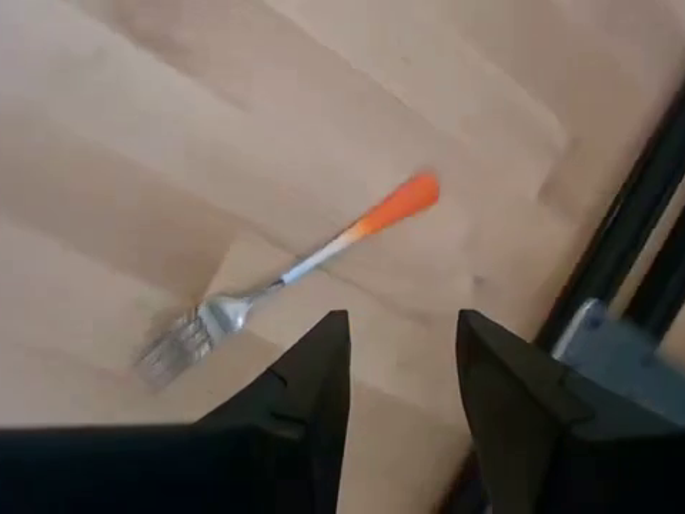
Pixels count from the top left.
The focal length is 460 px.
the orange-handled fork at pixel column 400, row 202 depth: 0.24 meters
camera range to the spot at column 453, row 384: 0.27 meters
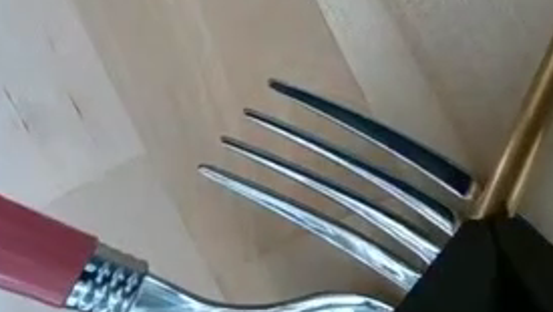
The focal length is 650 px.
the spot at column 95, row 174 depth: 0.15 meters
camera range to the spot at column 391, row 105: 0.12 meters
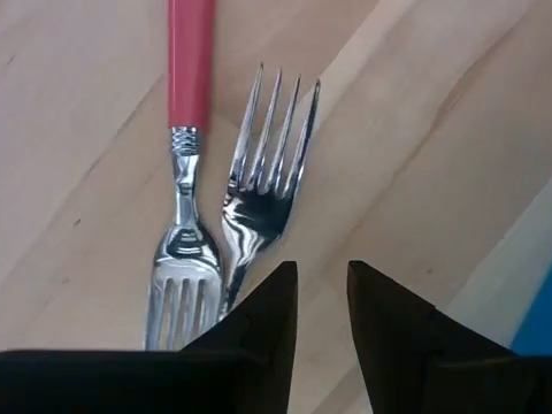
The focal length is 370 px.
the red-handled fork at pixel column 189, row 137 depth: 0.14 meters
camera range to the spot at column 320, row 299: 0.14 meters
